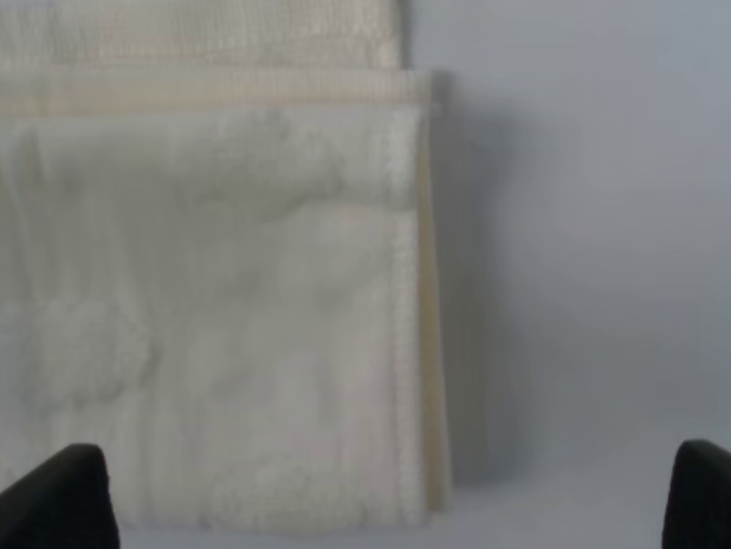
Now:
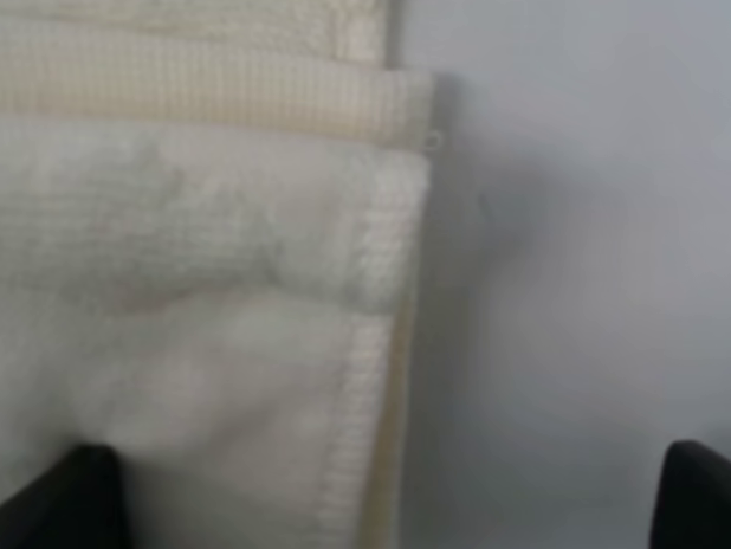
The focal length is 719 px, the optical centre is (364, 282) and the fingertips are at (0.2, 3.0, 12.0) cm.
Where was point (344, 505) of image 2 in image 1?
[406, 346]
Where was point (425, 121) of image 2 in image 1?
[428, 96]
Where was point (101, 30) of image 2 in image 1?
[241, 68]
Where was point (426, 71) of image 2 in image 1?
[427, 68]
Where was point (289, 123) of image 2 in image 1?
[345, 101]
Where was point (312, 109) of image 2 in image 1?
[359, 95]
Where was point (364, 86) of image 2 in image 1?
[388, 80]
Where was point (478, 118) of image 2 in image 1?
[467, 93]
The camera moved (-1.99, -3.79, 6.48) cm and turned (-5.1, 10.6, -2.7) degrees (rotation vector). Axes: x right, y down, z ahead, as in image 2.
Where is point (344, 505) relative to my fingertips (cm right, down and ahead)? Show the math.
Match in image 1: (406, 346)
Lens distortion: small
With the camera's turn undone = (406, 346) rotated by (5.1, -10.6, 2.7) degrees = (271, 281)
Shift in y = 281 − 505 = -224 px
Pixels from centre = 281 − 282 = -1 px
Depth = (focal length × move down − pixels from centre × move ahead) / shift = (719 × (-3.79) − (-1) × 6.48) / (-224) = (-2725.01 − (-6.48)) / (-224) = -2718.53 / (-224) = 12.1 cm
Right of the camera = (x − centre x) × depth / focal length = (344 − 364) × 12.1 / 719 = -0.3 cm
Down from the camera = (y − centre y) × depth / focal length = (505 − 282) × 12.1 / 719 = 3.8 cm
Offset = (right, down, depth) − fingertips = (-0.3, 3.8, 12.1) − (0.2, 3.0, 12.0) = (-0.5, 0.8, 0.1) cm
Between the fingers? yes
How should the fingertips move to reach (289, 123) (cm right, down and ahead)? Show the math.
Match in image 1: (345, 101)
Lens distortion: small
With the camera's turn undone = (345, 101) rotated by (5.1, -10.6, 2.7) degrees = (218, 22)
Shift in y = 22 − 123 = -101 px
Pixels from centre = 22 − 282 = -260 px
Depth = (focal length × move down − pixels from centre × move ahead) / shift = (719 × (-3.79) − (-260) × 6.48) / (-101) = (-2725.01 − (-1684.8)) / (-101) = -1040.21 / (-101) = 10.3 cm
Right of the camera = (x − centre x) × depth / focal length = (289 − 364) × 10.3 / 719 = -1.1 cm
Down from the camera = (y − centre y) × depth / focal length = (123 − 282) × 10.3 / 719 = -2.3 cm
Offset = (right, down, depth) − fingertips = (-1.1, -2.3, 10.3) − (0.2, 3.0, 12.0) = (-1.3, -5.3, -1.7) cm
Between the fingers? no
